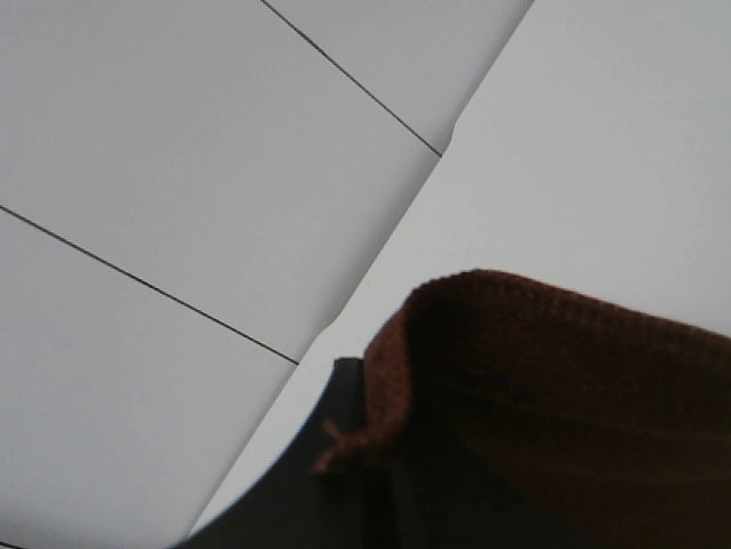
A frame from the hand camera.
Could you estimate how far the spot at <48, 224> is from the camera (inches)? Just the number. 27.5
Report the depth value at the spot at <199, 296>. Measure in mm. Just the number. 793
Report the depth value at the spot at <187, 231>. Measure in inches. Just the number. 30.1
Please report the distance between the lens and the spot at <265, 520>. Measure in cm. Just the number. 6.4
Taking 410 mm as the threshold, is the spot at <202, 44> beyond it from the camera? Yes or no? yes
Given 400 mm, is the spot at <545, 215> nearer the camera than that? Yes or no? no
